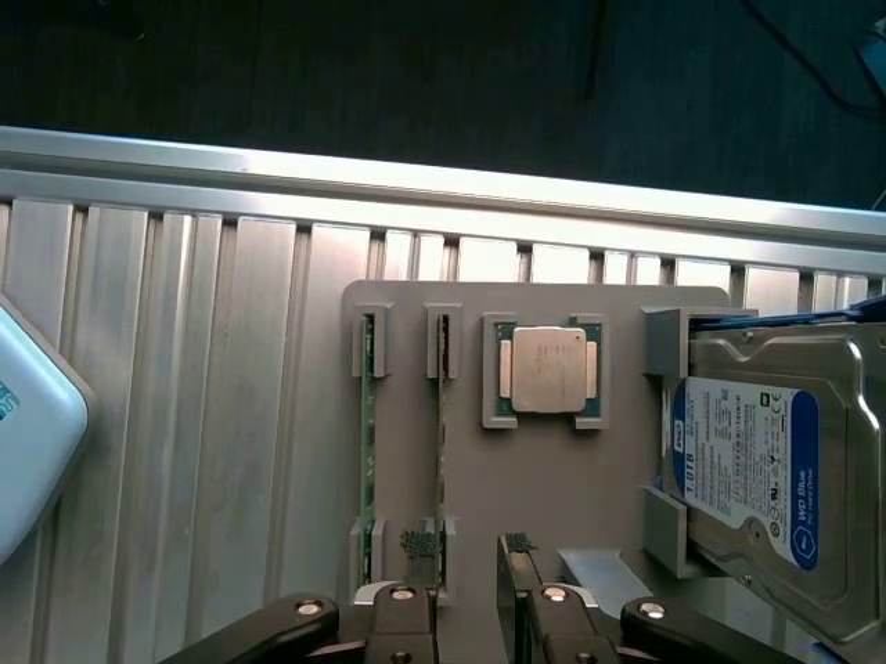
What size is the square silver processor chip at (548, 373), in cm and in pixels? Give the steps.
Actual span ~ 4.3 cm
Endpoints: (548, 327), (548, 412)
Span in the image = 412 - 327 = 85 px
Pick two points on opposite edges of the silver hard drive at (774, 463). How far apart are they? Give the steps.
Actual span ~ 9.9 cm
Endpoints: (774, 327), (774, 603)
Span in the image = 603 - 327 = 276 px
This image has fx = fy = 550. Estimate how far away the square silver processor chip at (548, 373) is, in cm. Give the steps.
Depth = focal length * actual span / span in the image = 550 * 4.3 / 85 = 27.8 cm
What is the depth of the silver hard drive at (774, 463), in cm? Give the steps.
Depth = focal length * actual span / span in the image = 550 * 9.9 / 276 = 19.7 cm
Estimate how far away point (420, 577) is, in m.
0.271
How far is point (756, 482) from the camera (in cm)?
20.2
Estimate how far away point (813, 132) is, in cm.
121.2
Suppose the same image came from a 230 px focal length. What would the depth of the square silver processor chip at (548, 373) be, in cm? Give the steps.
Depth = focal length * actual span / span in the image = 230 * 4.3 / 85 = 11.6 cm
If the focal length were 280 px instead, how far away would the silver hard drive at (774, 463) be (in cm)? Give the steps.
Depth = focal length * actual span / span in the image = 280 * 9.9 / 276 = 10.0 cm
